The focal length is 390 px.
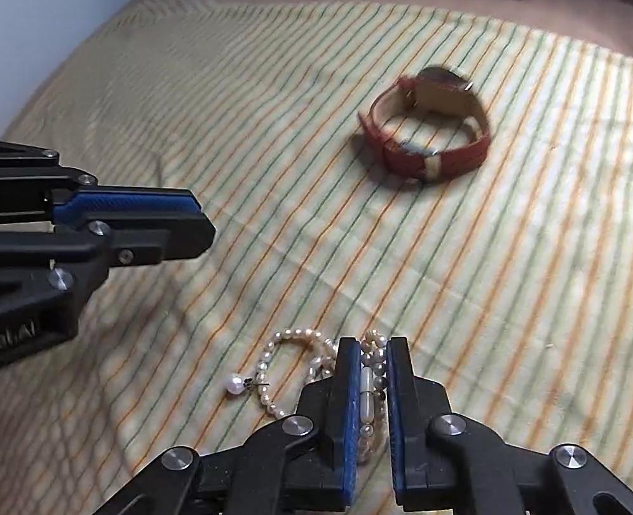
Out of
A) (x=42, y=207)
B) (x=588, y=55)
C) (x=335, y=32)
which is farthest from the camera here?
(x=335, y=32)

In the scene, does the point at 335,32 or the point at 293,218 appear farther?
the point at 335,32

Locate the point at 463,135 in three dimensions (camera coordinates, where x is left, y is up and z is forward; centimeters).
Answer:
(-7.1, 6.0, 17.5)

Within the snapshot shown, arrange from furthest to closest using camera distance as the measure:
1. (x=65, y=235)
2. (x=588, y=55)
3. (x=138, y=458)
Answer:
1. (x=588, y=55)
2. (x=138, y=458)
3. (x=65, y=235)

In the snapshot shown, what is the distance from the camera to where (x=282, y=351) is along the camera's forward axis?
0.152 metres

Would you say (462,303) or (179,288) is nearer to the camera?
(462,303)

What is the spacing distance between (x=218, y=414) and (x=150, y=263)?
0.069 metres

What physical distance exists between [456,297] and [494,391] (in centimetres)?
3.9

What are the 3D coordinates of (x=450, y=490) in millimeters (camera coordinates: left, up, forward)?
(-24, -46, 63)

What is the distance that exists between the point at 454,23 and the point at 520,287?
0.606 ft

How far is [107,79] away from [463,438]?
0.364m

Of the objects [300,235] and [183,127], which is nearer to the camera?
[300,235]

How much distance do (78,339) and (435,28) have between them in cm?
28.5

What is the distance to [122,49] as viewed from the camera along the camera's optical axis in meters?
0.306

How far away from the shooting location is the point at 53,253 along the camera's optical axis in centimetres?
8.7

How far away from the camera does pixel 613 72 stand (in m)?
0.169

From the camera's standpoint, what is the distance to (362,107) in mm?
197

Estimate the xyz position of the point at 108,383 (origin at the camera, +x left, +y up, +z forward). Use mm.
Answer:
(104, -61, 167)

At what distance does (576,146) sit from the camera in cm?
15.6

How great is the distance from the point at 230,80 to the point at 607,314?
0.819 ft

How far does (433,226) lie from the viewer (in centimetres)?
15.7

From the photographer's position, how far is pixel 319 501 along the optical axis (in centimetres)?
6.7

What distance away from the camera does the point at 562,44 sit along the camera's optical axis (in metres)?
0.186
